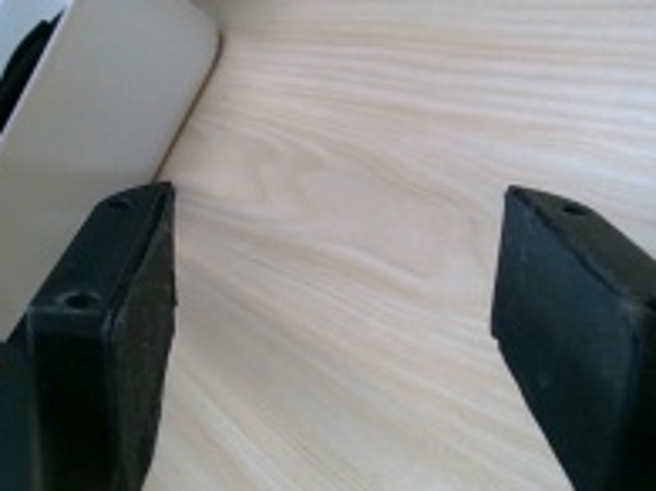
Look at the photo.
<question>Measure the straight-line distance from the spot at (210, 11) to the white bin located at (92, 102). (Unit: cm) Use a full sentence.</question>
<answer>The spot at (210, 11) and the white bin located at (92, 102) are 12.5 cm apart.</answer>
<question>Please compare the spot at (82, 358) and the white bin located at (92, 102) and say which is nearer to the camera. Use a full sentence.</question>
<answer>Weighing the spot at (82, 358) against the white bin located at (92, 102) for camera distance, the nearer is the spot at (82, 358).</answer>
<question>whether the spot at (213, 183) is farther from the viewer than the spot at (489, 280)
Answer yes or no.</question>
<answer>Yes</answer>
<question>Can you tell how far the spot at (210, 11) is from the camera (cm)? Use a full sentence.</question>
<answer>From where the picture was taken, the spot at (210, 11) is about 46.4 cm away.</answer>
<question>What depth would a depth sensor at the camera report for the spot at (247, 31) (cm)? Use a full sentence.</question>
<answer>The spot at (247, 31) lies at roughly 41.6 cm from the camera.</answer>
<question>Find the distance between the spot at (62, 65) and the spot at (479, 82). (Unit: cm) Use a full sentence.</question>
<answer>The vector from the spot at (62, 65) to the spot at (479, 82) has a length of 21.7 cm.</answer>
